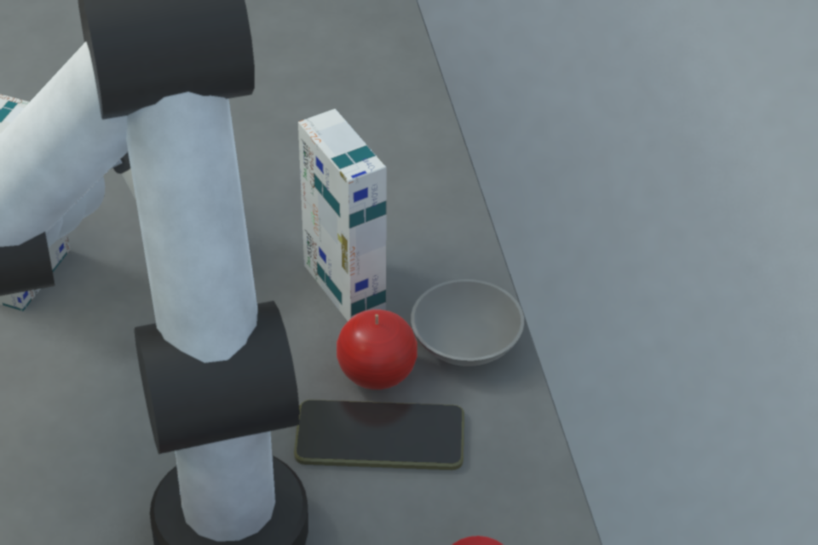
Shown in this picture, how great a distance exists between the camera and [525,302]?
102.73 inches

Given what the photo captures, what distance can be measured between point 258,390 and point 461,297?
0.385m

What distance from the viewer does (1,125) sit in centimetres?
158.0

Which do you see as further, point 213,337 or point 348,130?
point 348,130

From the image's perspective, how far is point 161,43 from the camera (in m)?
1.204

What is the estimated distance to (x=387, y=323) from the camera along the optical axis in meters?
1.569

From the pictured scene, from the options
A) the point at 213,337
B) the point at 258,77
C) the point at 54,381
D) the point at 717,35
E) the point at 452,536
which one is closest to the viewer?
the point at 213,337

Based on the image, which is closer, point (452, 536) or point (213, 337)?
point (213, 337)

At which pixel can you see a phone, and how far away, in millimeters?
[380, 434], 1553 millimeters

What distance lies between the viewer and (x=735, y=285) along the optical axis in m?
2.639

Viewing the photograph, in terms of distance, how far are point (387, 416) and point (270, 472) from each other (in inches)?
6.72

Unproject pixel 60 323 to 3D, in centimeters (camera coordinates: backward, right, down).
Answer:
(-165.5, -31.9, 4.6)

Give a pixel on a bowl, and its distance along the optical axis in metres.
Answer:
(467, 322), 1.656 metres

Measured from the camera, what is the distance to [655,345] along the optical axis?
2552 mm

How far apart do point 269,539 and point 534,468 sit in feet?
0.801

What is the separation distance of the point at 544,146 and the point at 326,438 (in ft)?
4.538

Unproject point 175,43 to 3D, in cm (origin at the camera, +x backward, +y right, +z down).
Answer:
(-120.6, -15.6, -15.3)

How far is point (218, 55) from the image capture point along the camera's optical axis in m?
1.216

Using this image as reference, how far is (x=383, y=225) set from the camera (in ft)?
5.222
